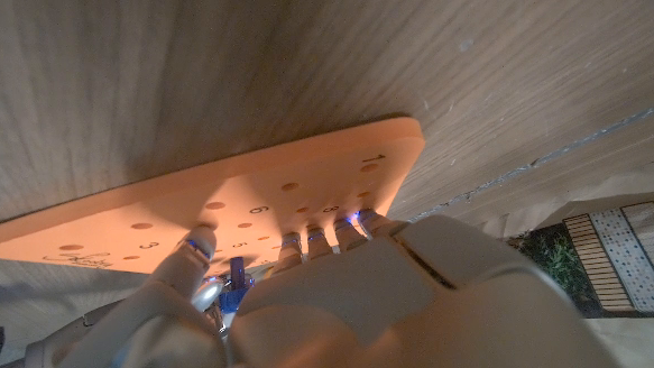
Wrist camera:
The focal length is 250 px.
When you look at this photo, can you tell me which of the two, the spot at (147, 138) or the spot at (528, 97), is positioned farther away from the camera that took it? Tell me briefly.
The spot at (528, 97), I'd say.
When you look at this photo, can you tell me which of the two, the spot at (231, 229) or the spot at (28, 163), is positioned farther away from the camera that took it? Tell me briefly.
The spot at (231, 229), I'd say.
How far is the spot at (569, 34) from where the picture was taken? Tell me briefly.
The depth is 8.5 cm.
So is the spot at (413, 130) further from the camera than 4 cm, would you say? Answer yes or no.
Yes.
depth of the spot at (605, 56)
Tell me briefly.
Roughly 9.8 cm.
how far away is the spot at (147, 138) from the spot at (569, 34)
Tell me briefly.
About 13.8 cm.
